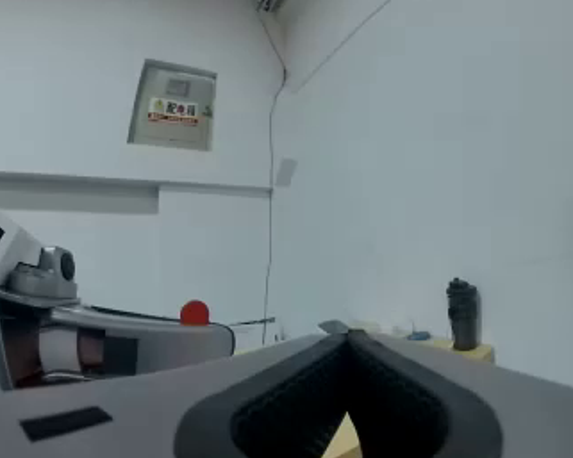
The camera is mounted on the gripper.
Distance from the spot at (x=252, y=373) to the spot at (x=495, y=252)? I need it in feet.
2.5

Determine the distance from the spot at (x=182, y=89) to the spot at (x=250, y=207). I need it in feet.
2.8

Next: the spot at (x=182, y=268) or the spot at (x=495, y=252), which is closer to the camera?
spot at (x=495, y=252)

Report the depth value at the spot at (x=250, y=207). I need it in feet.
5.5

